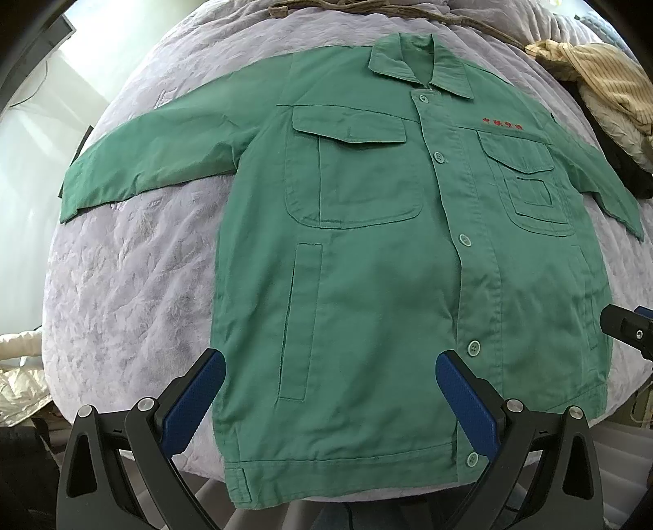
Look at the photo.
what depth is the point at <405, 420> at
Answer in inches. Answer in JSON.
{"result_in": 7.0}

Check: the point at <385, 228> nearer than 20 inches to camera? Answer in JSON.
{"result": true}

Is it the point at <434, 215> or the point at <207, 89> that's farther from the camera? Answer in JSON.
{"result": "point at <207, 89>"}

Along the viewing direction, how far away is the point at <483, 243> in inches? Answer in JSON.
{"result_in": 8.7}

